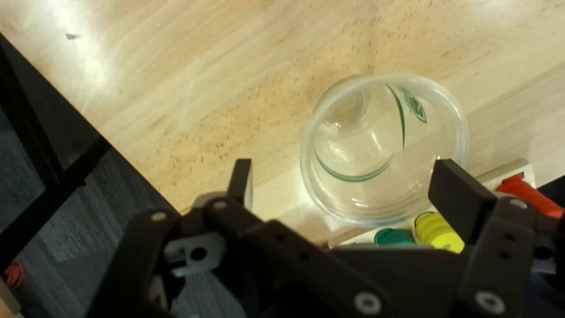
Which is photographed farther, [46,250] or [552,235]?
[46,250]

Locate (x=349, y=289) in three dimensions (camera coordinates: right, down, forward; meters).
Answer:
(0.014, 0.028, 0.070)

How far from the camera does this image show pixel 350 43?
0.261 meters

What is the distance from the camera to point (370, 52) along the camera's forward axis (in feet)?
0.869

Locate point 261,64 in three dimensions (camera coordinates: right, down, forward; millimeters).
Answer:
(-18, -78, 265)

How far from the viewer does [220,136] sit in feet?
0.952

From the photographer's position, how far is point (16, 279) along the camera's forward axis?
129.0cm

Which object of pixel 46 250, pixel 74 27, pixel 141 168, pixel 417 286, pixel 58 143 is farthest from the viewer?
pixel 46 250

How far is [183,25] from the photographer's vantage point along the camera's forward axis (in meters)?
0.250

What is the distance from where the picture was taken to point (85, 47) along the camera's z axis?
254 millimetres

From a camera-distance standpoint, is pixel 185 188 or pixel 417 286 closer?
pixel 417 286

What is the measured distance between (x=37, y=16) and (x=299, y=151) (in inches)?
9.09

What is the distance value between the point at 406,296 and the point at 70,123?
122.3cm

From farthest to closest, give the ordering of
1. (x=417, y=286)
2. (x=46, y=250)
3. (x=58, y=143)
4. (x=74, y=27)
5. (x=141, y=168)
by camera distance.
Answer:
(x=46, y=250) > (x=58, y=143) > (x=141, y=168) > (x=74, y=27) > (x=417, y=286)

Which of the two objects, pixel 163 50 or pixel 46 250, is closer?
pixel 163 50

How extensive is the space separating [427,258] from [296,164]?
21.9 centimetres

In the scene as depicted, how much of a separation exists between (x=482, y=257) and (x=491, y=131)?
267 millimetres

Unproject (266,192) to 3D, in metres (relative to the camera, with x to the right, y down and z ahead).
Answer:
(-0.016, 0.031, 0.316)

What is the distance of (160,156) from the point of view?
0.296m

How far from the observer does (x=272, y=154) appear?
30.0cm

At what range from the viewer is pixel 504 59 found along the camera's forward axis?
0.272 m

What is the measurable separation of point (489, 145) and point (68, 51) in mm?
374

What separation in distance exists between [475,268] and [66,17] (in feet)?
0.982
